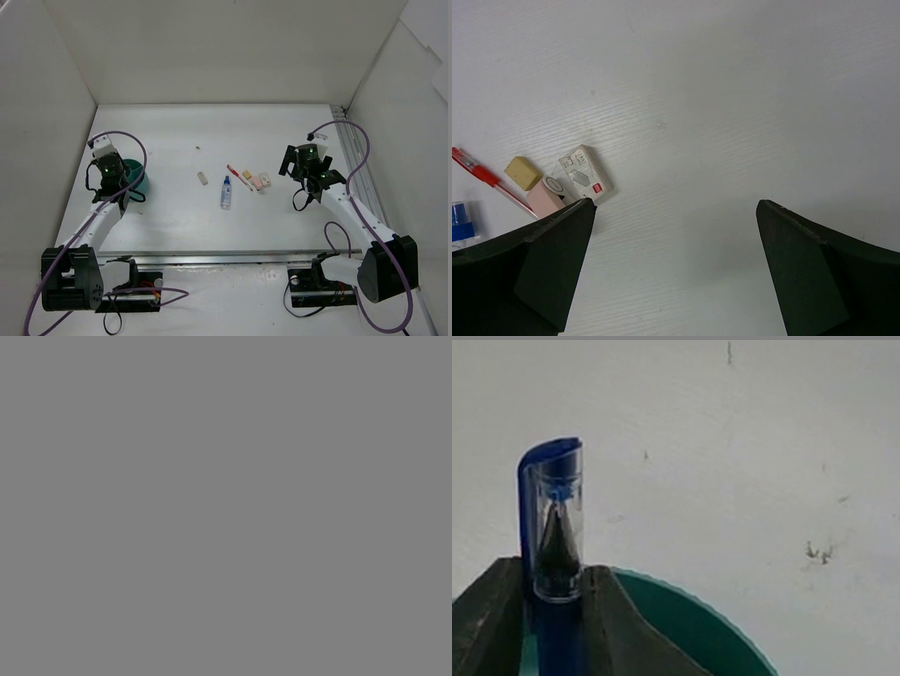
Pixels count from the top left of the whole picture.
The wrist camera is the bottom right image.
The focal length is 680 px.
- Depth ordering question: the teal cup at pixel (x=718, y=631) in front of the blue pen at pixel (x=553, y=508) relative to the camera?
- No.
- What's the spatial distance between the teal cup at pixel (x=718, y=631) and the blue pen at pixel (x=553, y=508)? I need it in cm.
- Approximately 11.5 centimeters.
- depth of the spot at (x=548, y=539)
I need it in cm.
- Approximately 13.6 centimeters.
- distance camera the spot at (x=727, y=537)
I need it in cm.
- Approximately 35.3 centimeters.
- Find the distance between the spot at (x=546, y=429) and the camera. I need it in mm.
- Approximately 365 millimeters.
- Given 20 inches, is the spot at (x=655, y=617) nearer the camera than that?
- Yes.
